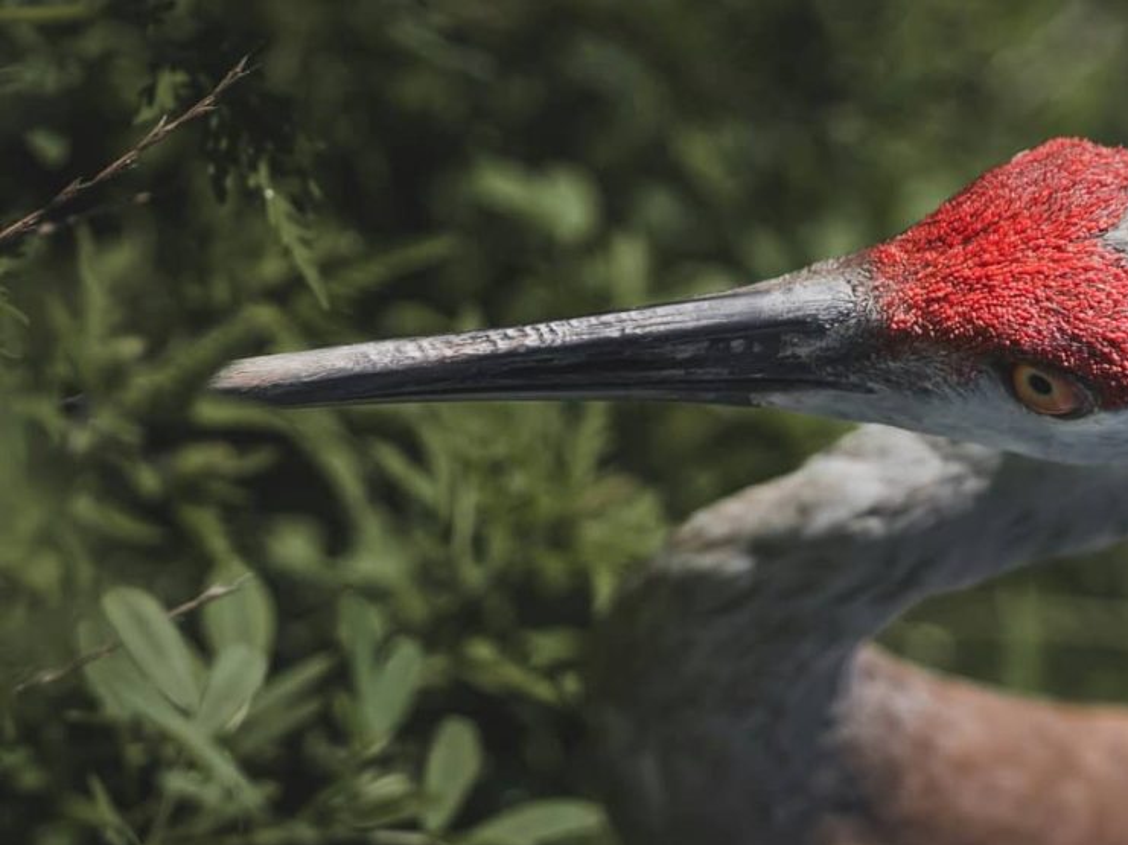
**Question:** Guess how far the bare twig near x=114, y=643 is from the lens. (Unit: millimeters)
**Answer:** About 513 mm

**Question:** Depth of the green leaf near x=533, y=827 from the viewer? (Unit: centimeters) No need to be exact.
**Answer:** About 57 cm

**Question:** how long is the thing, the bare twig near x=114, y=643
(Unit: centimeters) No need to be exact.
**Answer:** About 5 cm

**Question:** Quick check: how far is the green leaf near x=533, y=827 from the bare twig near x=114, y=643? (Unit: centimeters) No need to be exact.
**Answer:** About 11 cm

